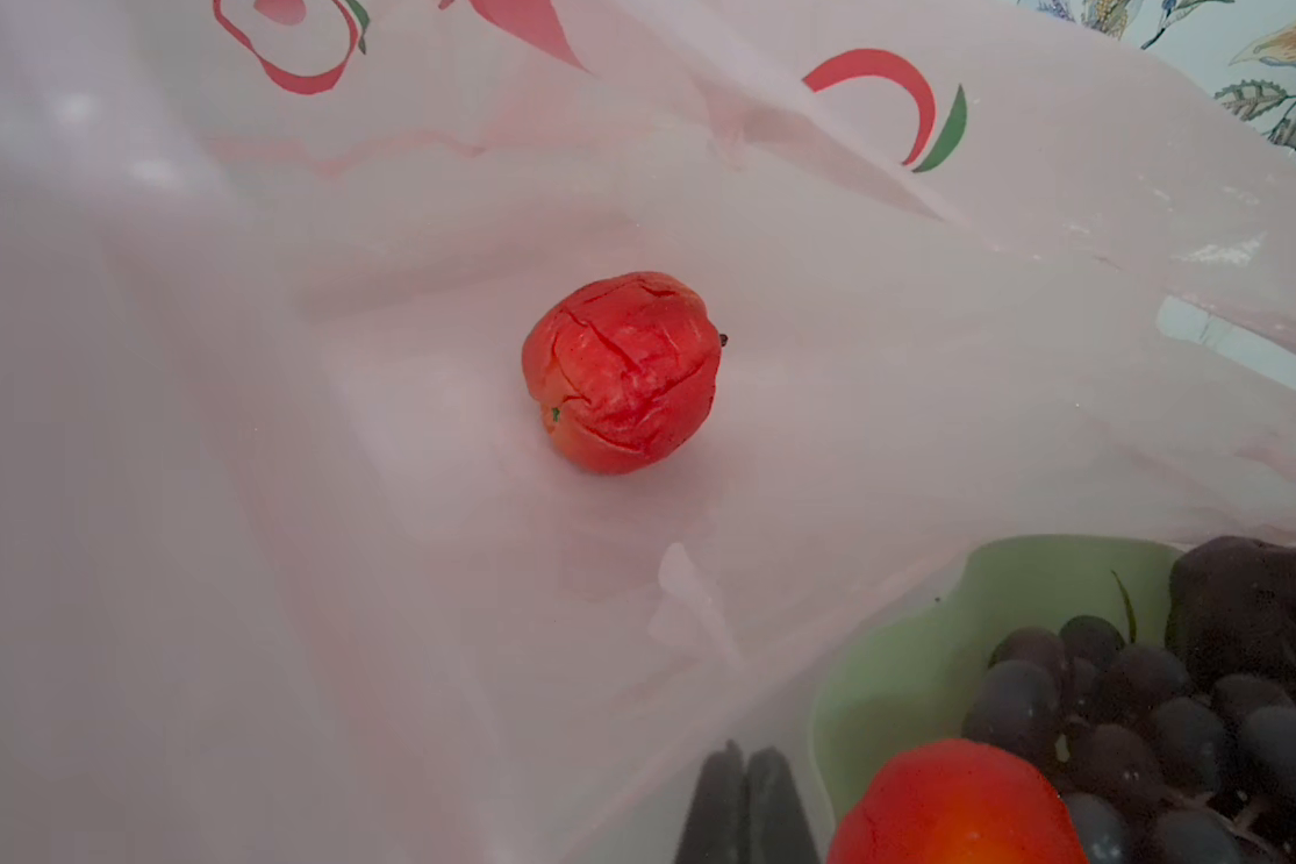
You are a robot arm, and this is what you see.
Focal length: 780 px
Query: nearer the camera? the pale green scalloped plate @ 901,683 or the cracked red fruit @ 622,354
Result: The pale green scalloped plate
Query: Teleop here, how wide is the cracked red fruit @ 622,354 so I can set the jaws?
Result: 6.7 centimeters
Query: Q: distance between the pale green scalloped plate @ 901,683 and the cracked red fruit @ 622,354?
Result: 13.1 centimeters
